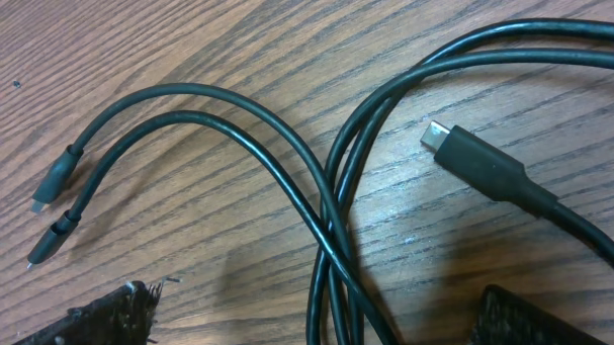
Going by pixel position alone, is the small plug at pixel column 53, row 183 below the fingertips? Nope.
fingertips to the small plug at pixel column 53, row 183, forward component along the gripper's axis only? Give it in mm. 63 millimeters.
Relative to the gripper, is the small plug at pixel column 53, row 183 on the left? Yep.
